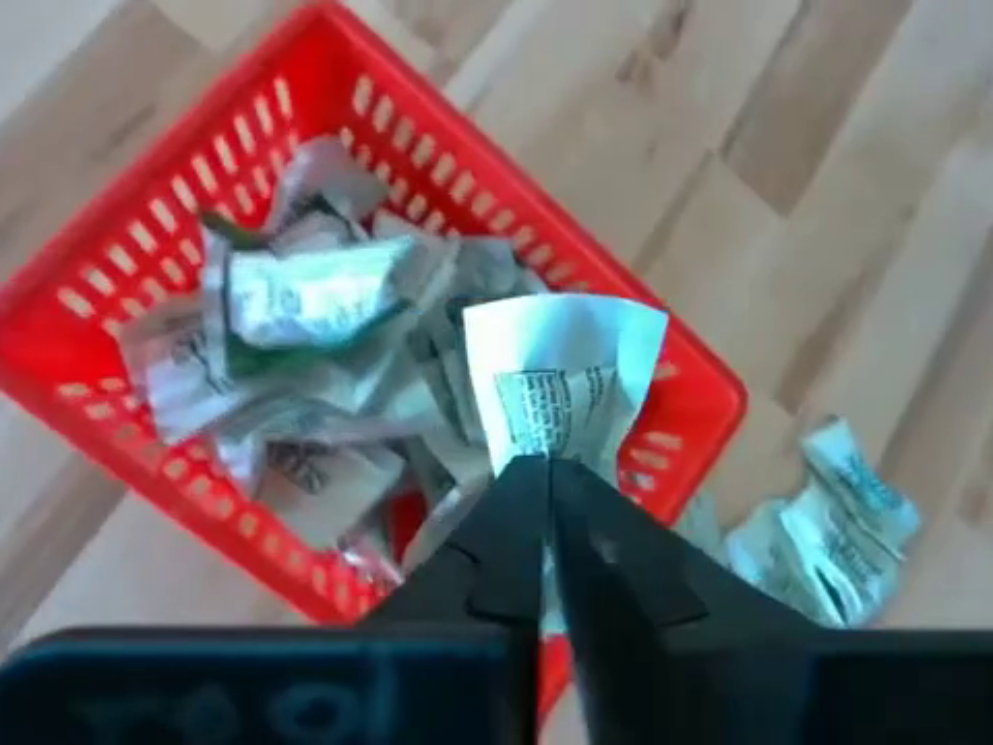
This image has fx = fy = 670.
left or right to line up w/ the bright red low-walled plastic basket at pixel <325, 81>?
The lateral correction needed for the bright red low-walled plastic basket at pixel <325, 81> is to the left.
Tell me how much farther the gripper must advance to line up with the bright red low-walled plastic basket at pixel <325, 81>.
To be level with the bright red low-walled plastic basket at pixel <325, 81>, the gripper must still advance 89 mm.
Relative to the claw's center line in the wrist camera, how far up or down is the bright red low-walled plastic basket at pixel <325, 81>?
According to the wrist camera, the bright red low-walled plastic basket at pixel <325, 81> sits relative to the claw's center line at 68 mm up.
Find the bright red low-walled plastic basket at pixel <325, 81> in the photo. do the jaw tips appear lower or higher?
The jaw tips are lower in the photo.
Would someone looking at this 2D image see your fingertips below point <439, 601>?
No.
